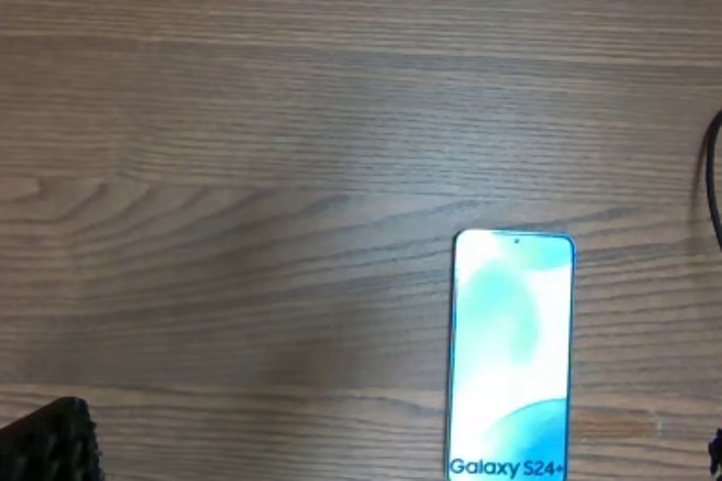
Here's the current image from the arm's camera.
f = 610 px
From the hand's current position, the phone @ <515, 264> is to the right.
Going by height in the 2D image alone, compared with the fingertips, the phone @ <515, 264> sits higher.
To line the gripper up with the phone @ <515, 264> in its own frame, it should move 7.7 cm to the right and 11.9 cm down.
